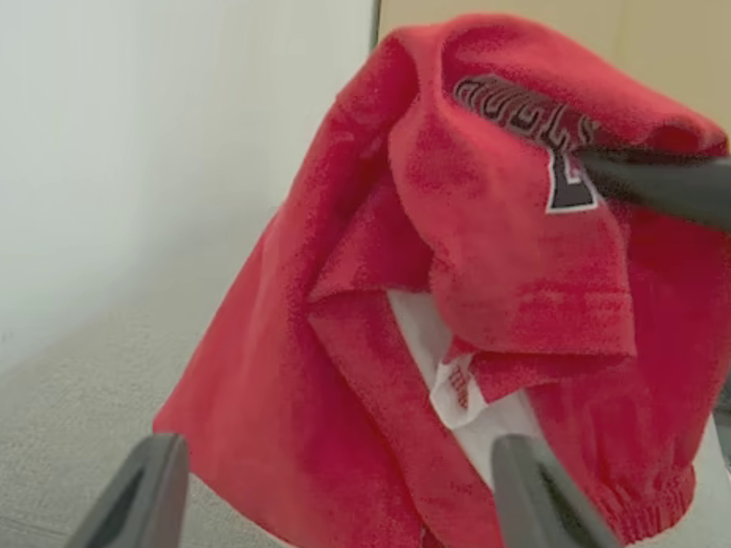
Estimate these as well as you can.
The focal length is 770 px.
**Question:** Work out how far point (159, 117) is from the camera's viewpoint.
Options: 111 centimeters | 225 centimeters | 78 centimeters | 158 centimeters
**Answer:** 111 centimeters

**Question:** Distance from camera to point (77, 134): does it exceed 60 centimeters?
Options: No | Yes
**Answer:** Yes

**Question:** Which of point (104, 8) or point (197, 131) is the shorter distance from the camera?
Options: point (197, 131) | point (104, 8)
**Answer:** point (104, 8)

